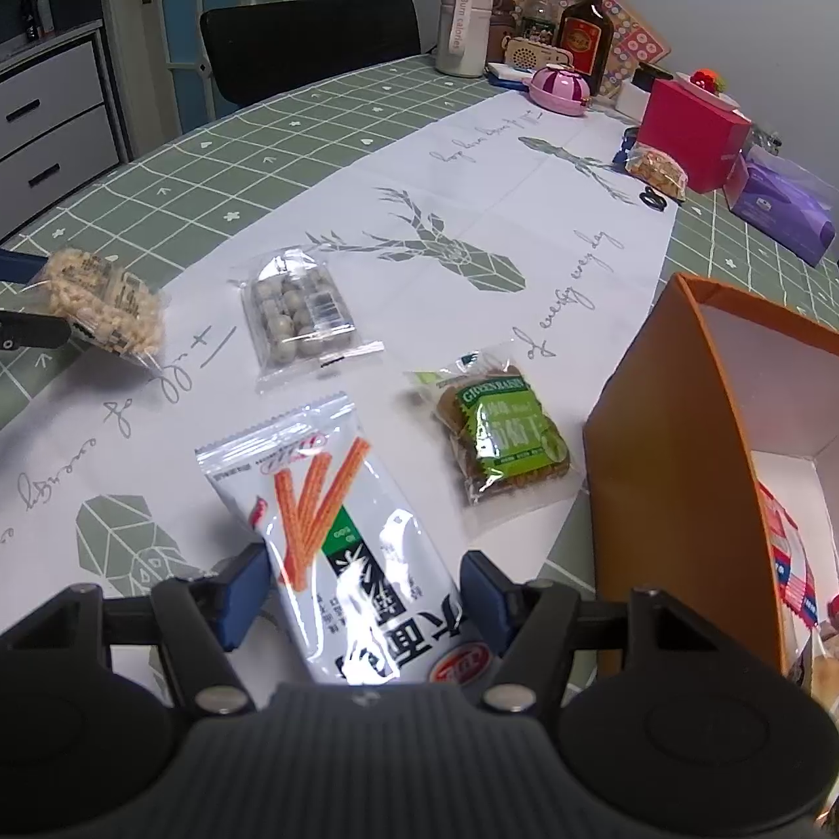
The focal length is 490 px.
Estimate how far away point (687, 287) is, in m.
0.158
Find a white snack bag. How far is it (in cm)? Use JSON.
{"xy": [371, 602], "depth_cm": 13.6}
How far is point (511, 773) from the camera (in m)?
0.042
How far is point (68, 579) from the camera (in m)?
0.203
